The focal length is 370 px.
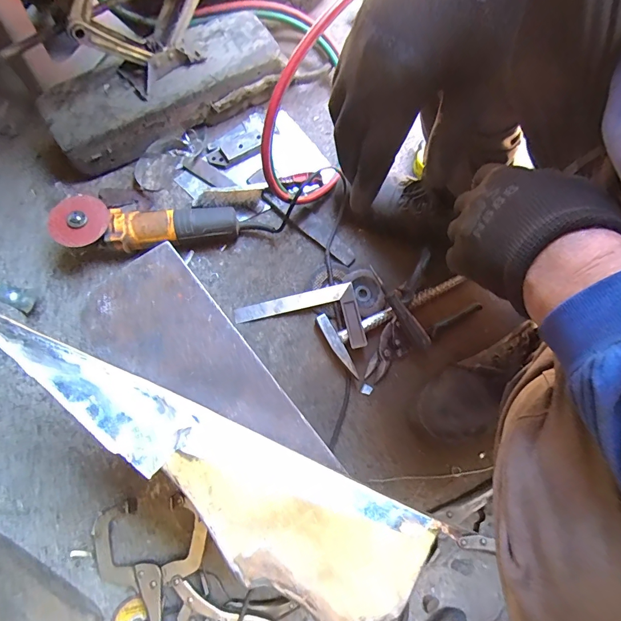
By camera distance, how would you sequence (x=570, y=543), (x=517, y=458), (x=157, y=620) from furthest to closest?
(x=157, y=620)
(x=517, y=458)
(x=570, y=543)

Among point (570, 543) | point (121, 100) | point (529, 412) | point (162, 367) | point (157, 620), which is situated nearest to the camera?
point (570, 543)

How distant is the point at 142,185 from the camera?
0.688 metres

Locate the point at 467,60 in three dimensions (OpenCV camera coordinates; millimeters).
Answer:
(91, -144, 212)

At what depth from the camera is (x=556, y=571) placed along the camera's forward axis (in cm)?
21.1

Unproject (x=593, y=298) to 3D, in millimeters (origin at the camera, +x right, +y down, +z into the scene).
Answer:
(157, -7, 205)

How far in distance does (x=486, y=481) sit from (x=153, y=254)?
58.6cm

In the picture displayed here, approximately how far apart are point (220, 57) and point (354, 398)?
0.655 m

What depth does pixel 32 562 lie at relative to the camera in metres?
0.529

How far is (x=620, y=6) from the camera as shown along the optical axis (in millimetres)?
301

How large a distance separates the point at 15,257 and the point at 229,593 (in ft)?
2.136

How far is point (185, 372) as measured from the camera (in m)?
0.364

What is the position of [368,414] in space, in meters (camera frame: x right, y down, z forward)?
(0.096, 0.171, 0.608)

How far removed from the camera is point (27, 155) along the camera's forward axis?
69.8cm

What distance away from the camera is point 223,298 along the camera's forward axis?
2.127 feet

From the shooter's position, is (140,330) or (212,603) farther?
(212,603)

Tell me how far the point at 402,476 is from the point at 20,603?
551mm

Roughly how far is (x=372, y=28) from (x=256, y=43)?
0.595 meters

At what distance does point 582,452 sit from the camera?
24.2 centimetres

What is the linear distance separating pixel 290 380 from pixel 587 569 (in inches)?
17.86

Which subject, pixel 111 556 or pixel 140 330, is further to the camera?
pixel 111 556

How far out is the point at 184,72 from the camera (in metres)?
0.655

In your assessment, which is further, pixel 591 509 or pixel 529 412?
pixel 529 412
